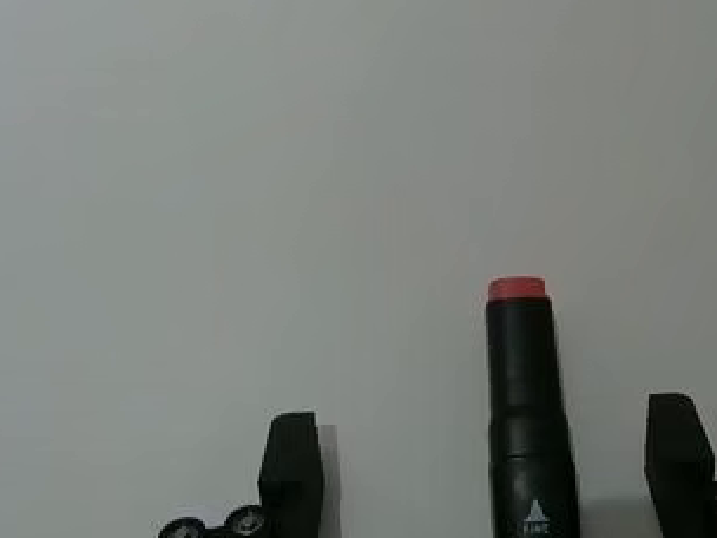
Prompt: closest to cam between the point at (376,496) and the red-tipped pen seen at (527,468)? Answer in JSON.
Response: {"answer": "red-tipped pen seen at (527,468)"}

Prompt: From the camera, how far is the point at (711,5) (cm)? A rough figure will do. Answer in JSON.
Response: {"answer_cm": 23}

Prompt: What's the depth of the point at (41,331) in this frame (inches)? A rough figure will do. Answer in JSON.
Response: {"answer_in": 8}

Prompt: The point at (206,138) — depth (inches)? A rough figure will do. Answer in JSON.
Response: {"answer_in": 9}

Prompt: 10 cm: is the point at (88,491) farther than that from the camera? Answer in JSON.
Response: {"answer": true}

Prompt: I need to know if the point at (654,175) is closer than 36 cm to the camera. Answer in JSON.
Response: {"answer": true}

